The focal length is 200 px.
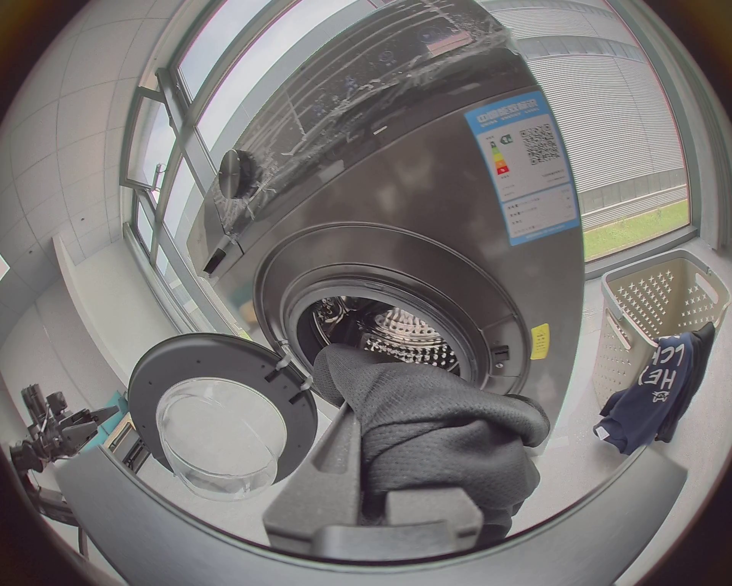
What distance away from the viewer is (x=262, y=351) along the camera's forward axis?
0.362 metres

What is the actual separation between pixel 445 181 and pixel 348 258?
0.124 meters

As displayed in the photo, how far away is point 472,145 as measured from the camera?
0.112 meters

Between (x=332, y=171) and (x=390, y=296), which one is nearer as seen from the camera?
(x=332, y=171)

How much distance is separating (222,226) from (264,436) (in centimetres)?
39.3

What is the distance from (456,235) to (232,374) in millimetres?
429

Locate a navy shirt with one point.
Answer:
(648, 397)

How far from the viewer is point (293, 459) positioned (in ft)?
1.272

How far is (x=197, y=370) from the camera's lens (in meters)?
0.288

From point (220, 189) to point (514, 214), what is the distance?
1.024 ft

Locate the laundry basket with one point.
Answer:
(655, 269)

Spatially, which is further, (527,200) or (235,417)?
(235,417)

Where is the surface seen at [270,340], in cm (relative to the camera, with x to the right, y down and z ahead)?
(-20.3, 10.2, 38.9)

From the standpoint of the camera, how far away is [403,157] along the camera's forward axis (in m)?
0.133

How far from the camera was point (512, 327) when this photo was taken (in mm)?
181

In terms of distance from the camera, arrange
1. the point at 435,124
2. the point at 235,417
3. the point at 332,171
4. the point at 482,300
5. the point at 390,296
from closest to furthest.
1. the point at 435,124
2. the point at 332,171
3. the point at 482,300
4. the point at 390,296
5. the point at 235,417

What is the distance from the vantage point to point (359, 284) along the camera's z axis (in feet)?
0.733

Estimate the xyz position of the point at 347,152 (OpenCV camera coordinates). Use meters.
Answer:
(-0.016, -0.116, 0.143)

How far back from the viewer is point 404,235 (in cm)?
17.3
